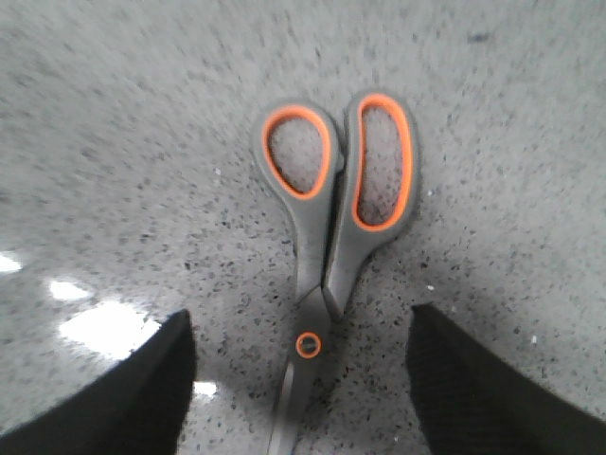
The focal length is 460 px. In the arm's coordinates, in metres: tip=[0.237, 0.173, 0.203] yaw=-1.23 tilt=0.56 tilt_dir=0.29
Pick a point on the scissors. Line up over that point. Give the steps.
Scissors: at (333, 248)
Where the gripper would land: (301, 331)
Offset right in the image: about 0.015 m
Offset up in the image: about 0.035 m
Image right, in the arm's axes = (cos(yaw), sin(yaw)) = (cos(-1.23), sin(-1.23)) = (0.334, -0.942)
Image up, in the arm's axes = (-sin(yaw), cos(yaw)) = (0.942, 0.334)
Move = offset right * image right + offset up * image up = 0.015 * (0.334, -0.942) + 0.035 * (0.942, 0.334) = (0.038, -0.002) m
New position = tip + move = (0.237, 0.173) + (0.038, -0.002) = (0.275, 0.171) m
Distance to move = sqrt(0.038^2 + (-0.002)^2) = 0.038 m
Already lined up (within 0.02 m)? 0.038 >= 0.02, so no
